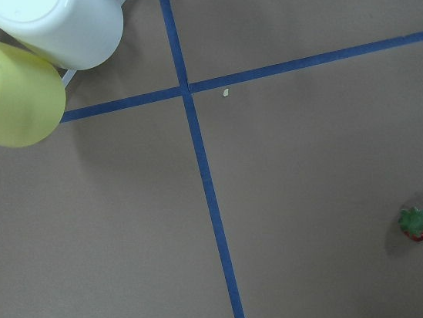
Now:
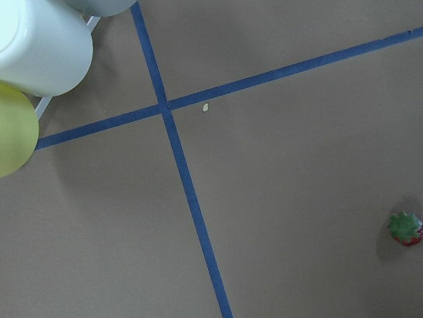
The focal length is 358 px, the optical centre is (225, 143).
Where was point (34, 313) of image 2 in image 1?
[45, 284]
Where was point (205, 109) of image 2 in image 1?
[225, 95]
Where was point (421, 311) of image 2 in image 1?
out of view
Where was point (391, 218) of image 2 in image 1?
[402, 212]
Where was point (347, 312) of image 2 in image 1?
[352, 302]
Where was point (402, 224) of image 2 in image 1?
[413, 219]
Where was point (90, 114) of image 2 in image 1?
[112, 92]
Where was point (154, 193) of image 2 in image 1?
[170, 174]
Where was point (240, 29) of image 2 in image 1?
[265, 17]
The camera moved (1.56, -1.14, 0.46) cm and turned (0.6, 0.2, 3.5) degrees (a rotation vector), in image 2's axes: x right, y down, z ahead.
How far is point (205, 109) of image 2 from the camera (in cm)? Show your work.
Same point in image 1: (225, 95)
Lens distortion: small
Without the rotation = (225, 95) rotated by (-0.6, -0.2, -3.5) degrees = (221, 99)
Disparity in x = 221 − 205 = 16 px
Pixels from centre = 221 − 225 = -4 px
Depth = (focal length × move right − pixels from centre × move ahead) / disparity = (358 × 1.56 − (-4) × 0.46) / 16 = (558.48 − (-1.84)) / 16 = 560.32 / 16 = 35.0 cm
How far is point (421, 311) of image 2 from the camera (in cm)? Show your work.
Same point in image 1: out of view, so can't triangulate
Depth by eye ≈ 36.3 cm
